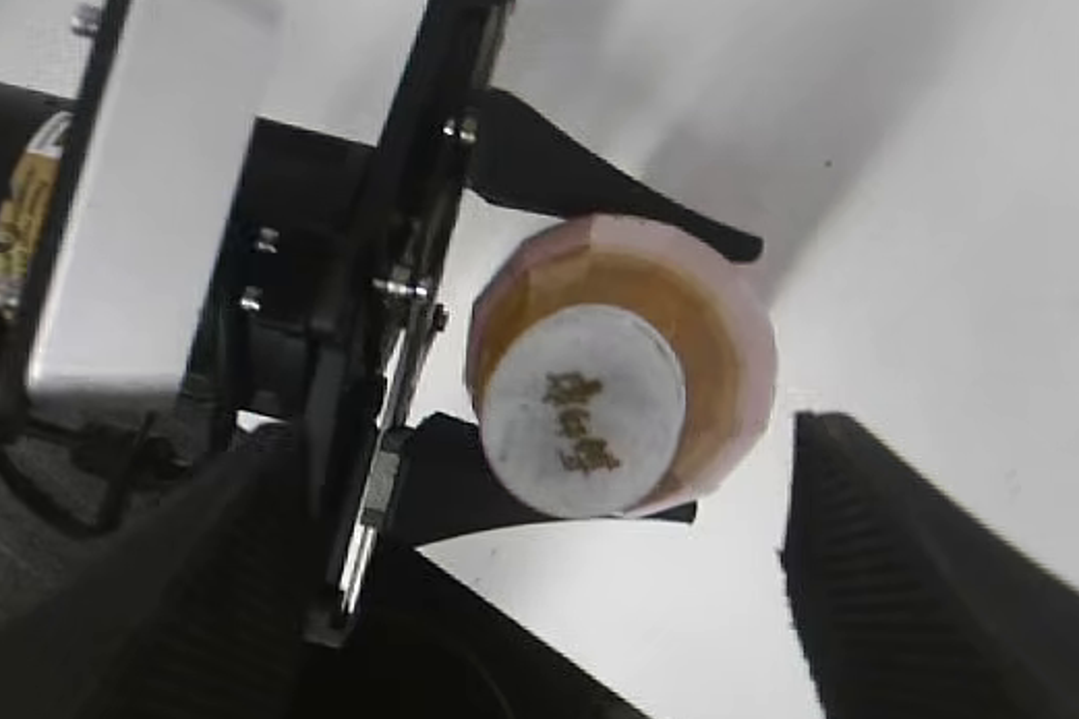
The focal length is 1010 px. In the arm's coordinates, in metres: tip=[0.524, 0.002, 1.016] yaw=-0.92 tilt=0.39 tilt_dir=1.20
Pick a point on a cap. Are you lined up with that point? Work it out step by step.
Cap: at (582, 403)
Going straight down, the gripper lands at: (581, 450)
Error right in the image ≈ 0.000 m
Error up in the image ≈ 0.006 m
Image right, in the arm's axes = (cos(yaw), sin(yaw)) = (cos(-0.92), sin(-0.92)) = (0.606, -0.796)
Image up, in the arm's axes = (-sin(yaw), cos(yaw)) = (0.796, 0.606)
Move = error right × image right + error up × image up = 0.000 × (0.606, -0.796) + 0.006 × (0.796, 0.606) = (0.005, 0.004) m
New position = tip + move = (0.524, 0.002) + (0.005, 0.004) = (0.529, 0.006) m
Length of the move = √(0.005² + 0.004²) = 0.006 m
Lined up (within 0.02 m)? 0.006 < 0.02, so yes
